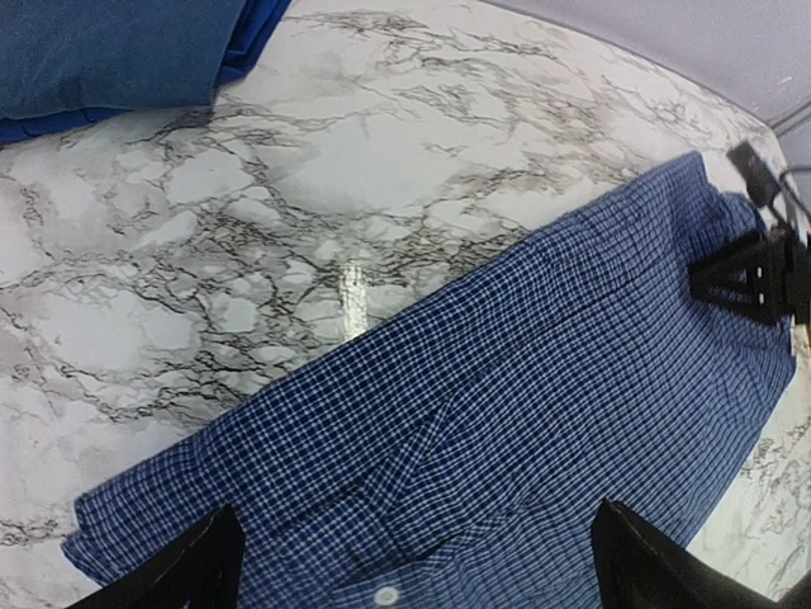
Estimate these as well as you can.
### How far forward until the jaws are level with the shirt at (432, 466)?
Something like 11.4 cm.

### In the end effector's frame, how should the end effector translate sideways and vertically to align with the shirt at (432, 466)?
It's 1.0 cm right and 8.9 cm down in the gripper's frame.

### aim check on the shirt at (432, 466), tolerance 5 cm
no

